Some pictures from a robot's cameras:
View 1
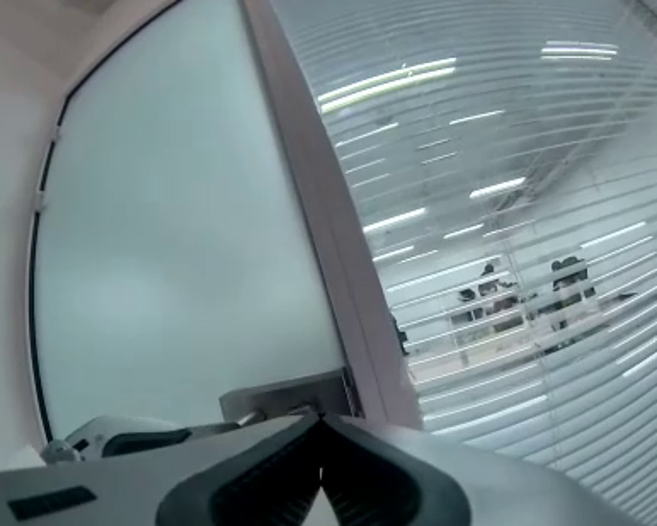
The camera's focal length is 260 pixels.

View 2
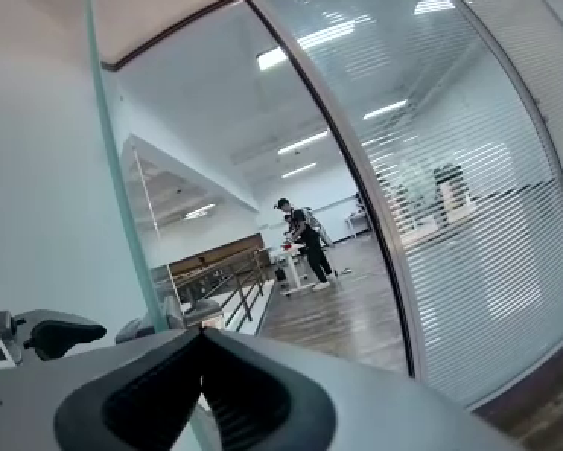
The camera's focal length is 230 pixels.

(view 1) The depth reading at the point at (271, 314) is 13 inches.
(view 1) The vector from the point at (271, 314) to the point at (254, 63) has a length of 19 inches.
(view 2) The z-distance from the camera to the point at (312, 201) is 127 inches.
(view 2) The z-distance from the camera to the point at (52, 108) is 21 inches.
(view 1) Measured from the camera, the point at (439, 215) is 11 inches away.
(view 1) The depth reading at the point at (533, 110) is 11 inches.
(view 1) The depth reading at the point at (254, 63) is 17 inches.
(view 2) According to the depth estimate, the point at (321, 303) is 121 inches from the camera.
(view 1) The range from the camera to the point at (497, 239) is 10 inches.
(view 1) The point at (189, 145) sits 17 inches from the camera.
